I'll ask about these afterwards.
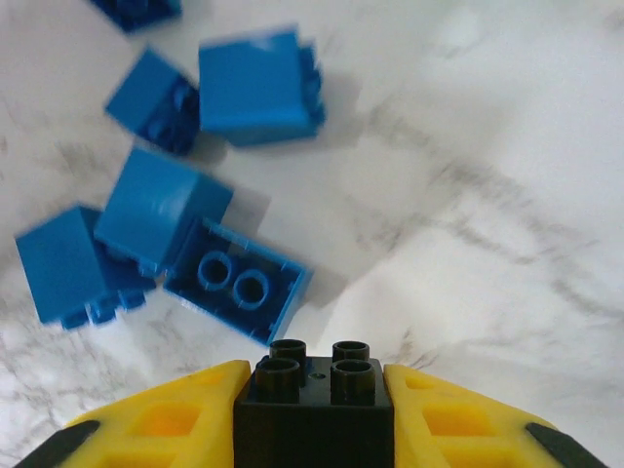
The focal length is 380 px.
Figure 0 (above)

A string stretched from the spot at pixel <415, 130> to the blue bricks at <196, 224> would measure 95 millimetres.
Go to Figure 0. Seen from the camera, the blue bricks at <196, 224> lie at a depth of 145 millimetres.
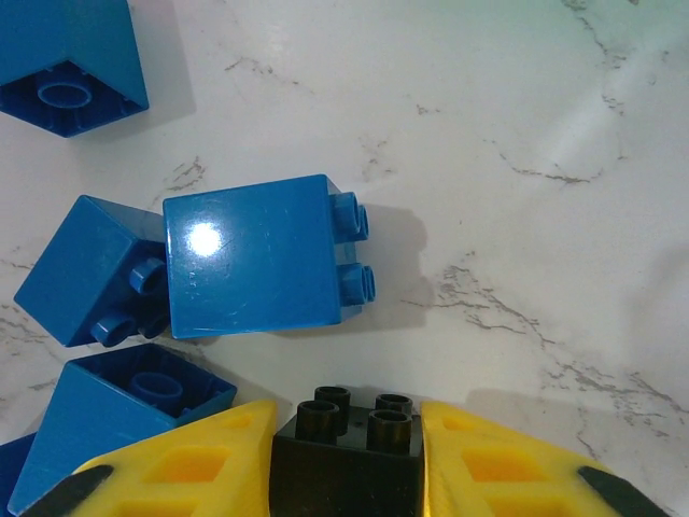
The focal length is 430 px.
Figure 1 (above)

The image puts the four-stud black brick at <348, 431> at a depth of 96 millimetres.
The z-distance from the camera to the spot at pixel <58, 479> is 96 millimetres.
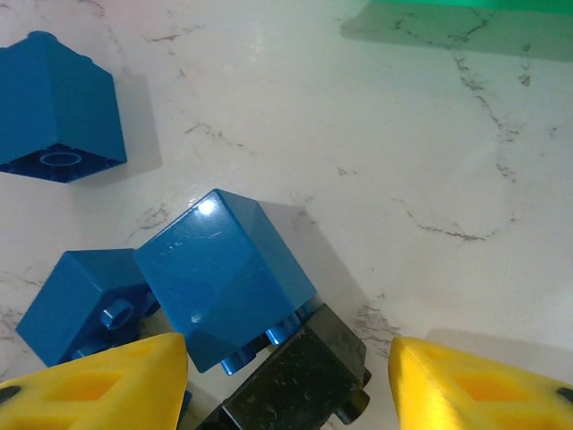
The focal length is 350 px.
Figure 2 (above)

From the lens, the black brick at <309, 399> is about 84 millimetres away.
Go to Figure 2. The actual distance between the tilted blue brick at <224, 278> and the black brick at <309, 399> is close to 36 millimetres.
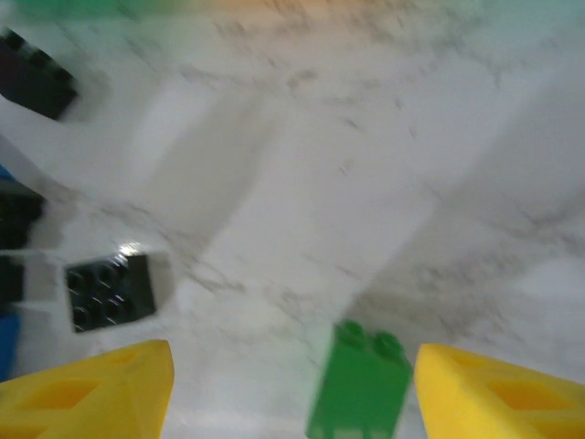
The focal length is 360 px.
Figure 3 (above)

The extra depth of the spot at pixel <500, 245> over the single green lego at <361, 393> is 27 millimetres.
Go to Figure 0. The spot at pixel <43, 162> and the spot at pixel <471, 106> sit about 202 millimetres from each other.
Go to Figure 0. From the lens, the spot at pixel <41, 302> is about 146 millimetres away.
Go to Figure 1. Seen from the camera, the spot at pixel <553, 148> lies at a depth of 110 millimetres.
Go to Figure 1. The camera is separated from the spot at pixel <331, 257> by 87 millimetres.
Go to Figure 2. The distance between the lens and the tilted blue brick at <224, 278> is 91 millimetres.
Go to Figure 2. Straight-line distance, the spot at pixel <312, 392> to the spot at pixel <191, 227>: 52 millimetres.
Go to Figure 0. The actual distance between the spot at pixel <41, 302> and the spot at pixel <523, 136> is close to 197 millimetres.
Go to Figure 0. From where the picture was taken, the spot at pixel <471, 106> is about 153 millimetres away.
